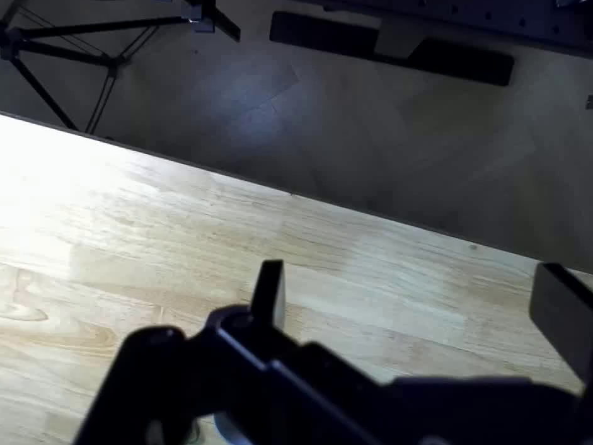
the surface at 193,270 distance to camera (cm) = 60.1
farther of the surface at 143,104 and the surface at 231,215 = surface at 143,104
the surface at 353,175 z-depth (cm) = 125.0
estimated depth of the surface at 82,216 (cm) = 60.3
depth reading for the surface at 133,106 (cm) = 129.3
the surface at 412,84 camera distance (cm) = 118.9
